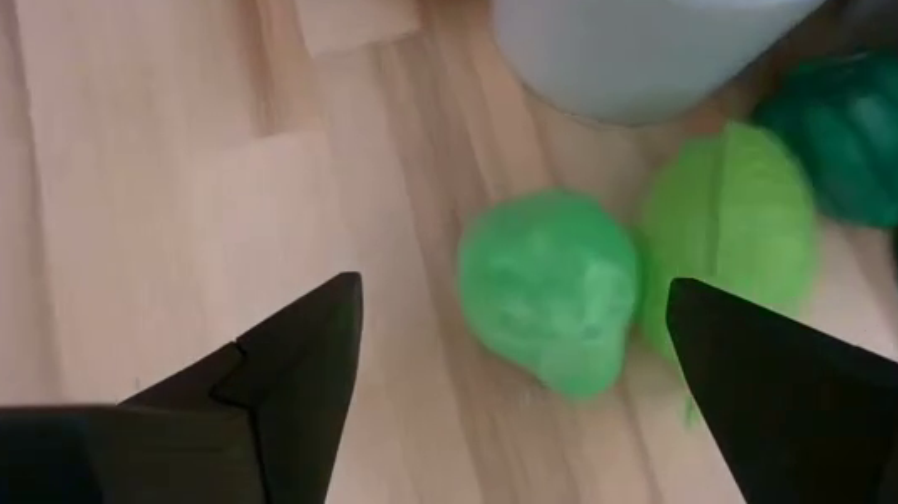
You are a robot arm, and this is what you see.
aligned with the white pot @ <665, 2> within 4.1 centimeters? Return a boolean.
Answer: False
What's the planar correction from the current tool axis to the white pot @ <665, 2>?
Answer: Right by 3.8 centimeters, up by 5.6 centimeters
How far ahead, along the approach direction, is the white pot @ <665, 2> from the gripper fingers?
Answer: 4.0 centimeters
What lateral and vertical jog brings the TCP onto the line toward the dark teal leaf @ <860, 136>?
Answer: Right by 10.6 centimeters, up by 2.0 centimeters
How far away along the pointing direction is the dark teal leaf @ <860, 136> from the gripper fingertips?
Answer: 5.8 centimeters
